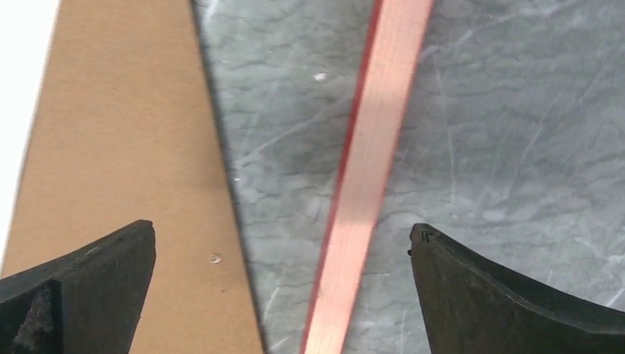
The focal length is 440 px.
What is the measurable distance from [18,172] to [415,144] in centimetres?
17.3

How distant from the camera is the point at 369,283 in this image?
0.212 m

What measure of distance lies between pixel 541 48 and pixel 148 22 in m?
0.153

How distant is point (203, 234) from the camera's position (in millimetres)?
197

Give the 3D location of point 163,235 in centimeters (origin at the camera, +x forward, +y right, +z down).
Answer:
(19.7, -6.8, 2.7)

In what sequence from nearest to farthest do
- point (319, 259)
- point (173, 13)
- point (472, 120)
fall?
point (173, 13) → point (472, 120) → point (319, 259)

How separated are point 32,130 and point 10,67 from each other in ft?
0.086

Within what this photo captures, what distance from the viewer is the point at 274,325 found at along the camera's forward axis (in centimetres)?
22.0

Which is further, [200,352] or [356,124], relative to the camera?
[200,352]

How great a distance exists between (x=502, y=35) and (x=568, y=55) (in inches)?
1.13

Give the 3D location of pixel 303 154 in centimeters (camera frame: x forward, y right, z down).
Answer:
(18.6, -0.4, -0.9)

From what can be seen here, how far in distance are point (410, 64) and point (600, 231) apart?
128 millimetres

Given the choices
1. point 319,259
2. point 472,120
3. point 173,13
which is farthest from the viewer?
point 319,259

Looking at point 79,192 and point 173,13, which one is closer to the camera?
point 173,13

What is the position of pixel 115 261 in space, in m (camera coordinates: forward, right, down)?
(0.115, -0.053, 0.023)

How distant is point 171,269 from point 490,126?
157 millimetres

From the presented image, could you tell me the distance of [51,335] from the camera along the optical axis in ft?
0.279

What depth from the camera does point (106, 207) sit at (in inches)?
7.53

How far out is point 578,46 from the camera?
173mm

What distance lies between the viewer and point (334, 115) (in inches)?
7.10

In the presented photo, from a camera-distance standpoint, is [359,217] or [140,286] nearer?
[140,286]

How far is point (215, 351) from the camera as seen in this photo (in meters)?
0.223

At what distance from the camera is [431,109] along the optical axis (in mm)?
181
